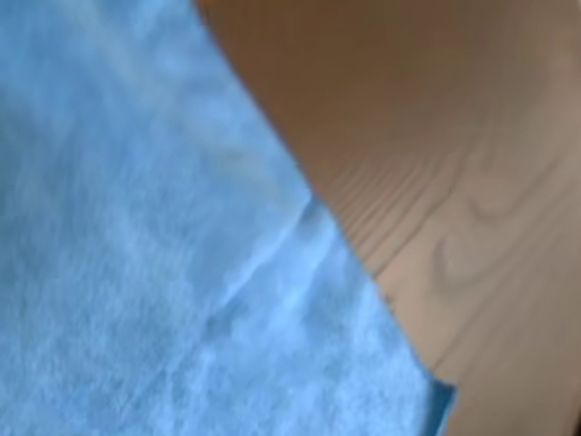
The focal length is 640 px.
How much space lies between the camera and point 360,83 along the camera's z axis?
1.265 feet

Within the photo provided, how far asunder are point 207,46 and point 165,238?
9.6 cm

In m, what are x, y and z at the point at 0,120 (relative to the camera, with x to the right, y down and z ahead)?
(-0.099, -0.034, 0.209)

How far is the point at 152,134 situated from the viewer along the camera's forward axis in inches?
10.13

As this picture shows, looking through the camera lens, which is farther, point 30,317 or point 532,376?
point 532,376

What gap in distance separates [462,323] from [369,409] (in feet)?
0.376

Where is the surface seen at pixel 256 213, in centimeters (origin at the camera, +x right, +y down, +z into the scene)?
(-1.6, -0.2, 28.8)

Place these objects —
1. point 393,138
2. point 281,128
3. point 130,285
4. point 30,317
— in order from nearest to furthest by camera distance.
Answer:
point 30,317, point 130,285, point 281,128, point 393,138

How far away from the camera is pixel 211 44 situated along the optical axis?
295mm

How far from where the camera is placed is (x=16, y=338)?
194 millimetres

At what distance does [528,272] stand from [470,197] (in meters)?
0.087

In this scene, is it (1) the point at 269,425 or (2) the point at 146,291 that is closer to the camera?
(2) the point at 146,291

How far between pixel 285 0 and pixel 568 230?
0.344 m

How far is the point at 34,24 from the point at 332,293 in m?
0.181

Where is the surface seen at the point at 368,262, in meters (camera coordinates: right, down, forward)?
(0.040, 0.024, 0.351)

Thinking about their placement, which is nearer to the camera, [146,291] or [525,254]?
[146,291]

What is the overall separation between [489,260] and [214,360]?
262 mm

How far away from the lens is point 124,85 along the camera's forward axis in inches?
9.95

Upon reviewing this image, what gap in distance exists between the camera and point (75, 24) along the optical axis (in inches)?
9.51

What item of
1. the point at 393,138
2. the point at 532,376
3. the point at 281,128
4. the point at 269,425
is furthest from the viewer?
the point at 532,376

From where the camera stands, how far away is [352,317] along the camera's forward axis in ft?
1.062

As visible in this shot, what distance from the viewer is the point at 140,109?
0.256 m

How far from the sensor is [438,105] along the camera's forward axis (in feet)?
1.479
